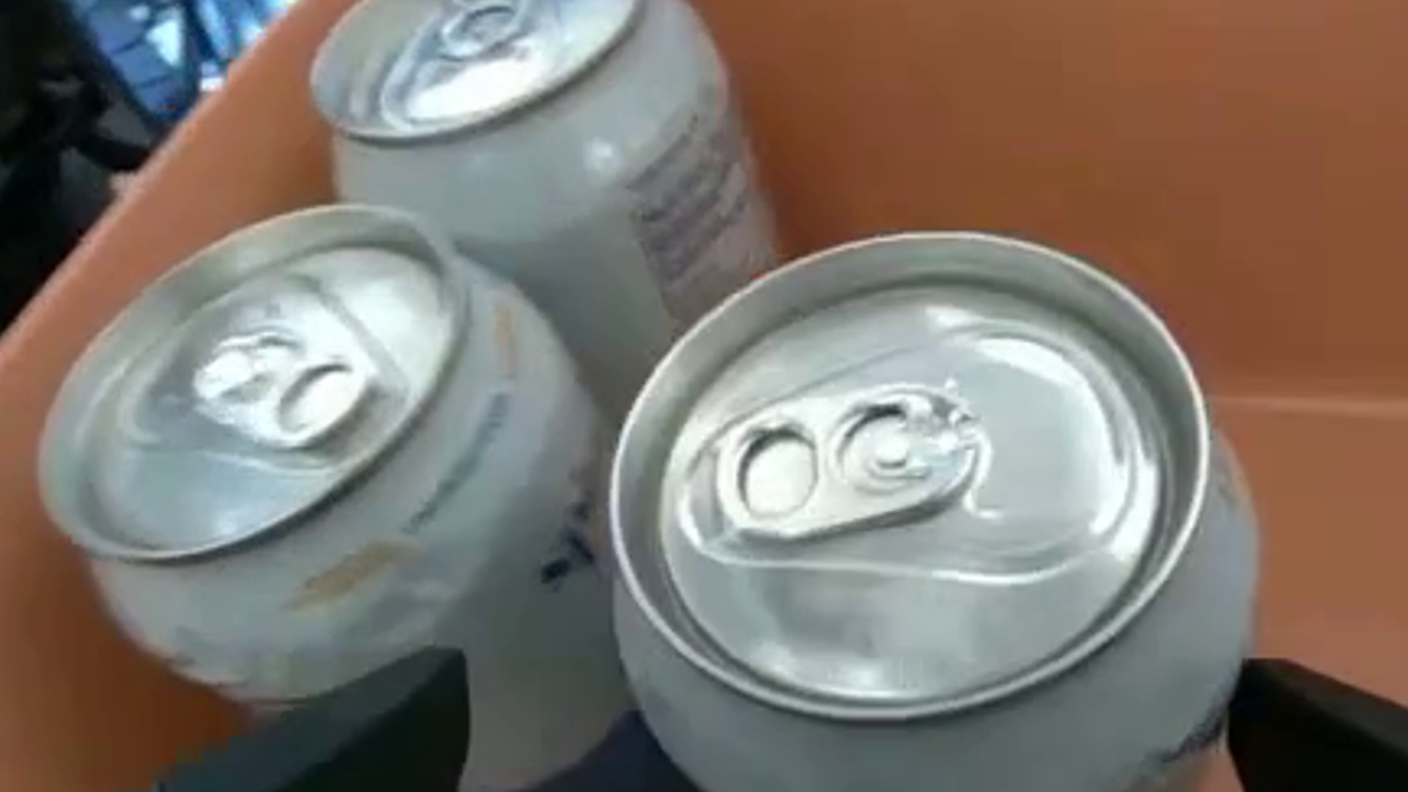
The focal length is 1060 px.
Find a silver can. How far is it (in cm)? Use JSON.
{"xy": [920, 594], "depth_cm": 9.6}
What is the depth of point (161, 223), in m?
0.168
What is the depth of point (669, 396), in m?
0.115
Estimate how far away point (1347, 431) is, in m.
0.232
